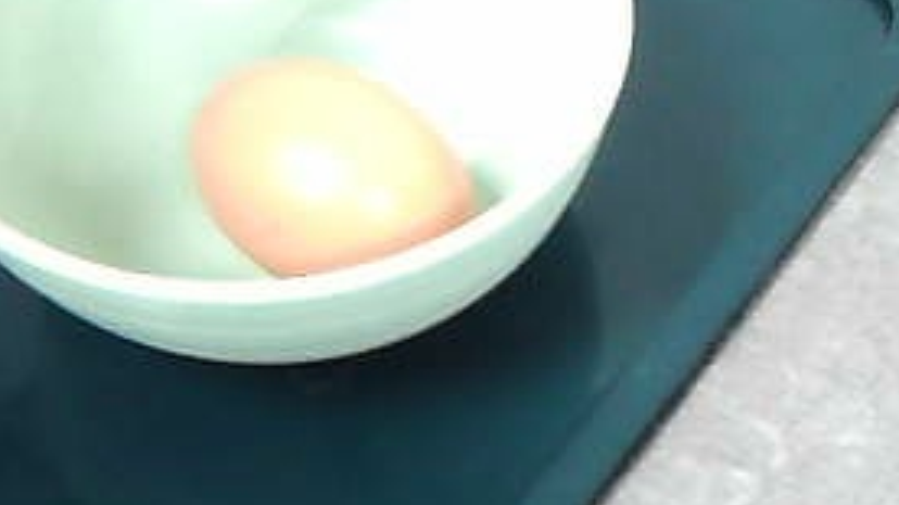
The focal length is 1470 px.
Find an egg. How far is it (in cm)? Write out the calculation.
Location: (327, 174)
Opposite edges: (203, 199), (428, 124)
Apparent size = sqrt((428 - 203)**2 + (199 - 124)**2) = 237 px
Physical size ~ 4.6 cm
Distance = focal length * physical size / apparent size = 1470 * 4.6 / 237 = 28.5 cm
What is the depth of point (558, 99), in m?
0.28
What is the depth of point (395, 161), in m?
0.28
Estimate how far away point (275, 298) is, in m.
0.24
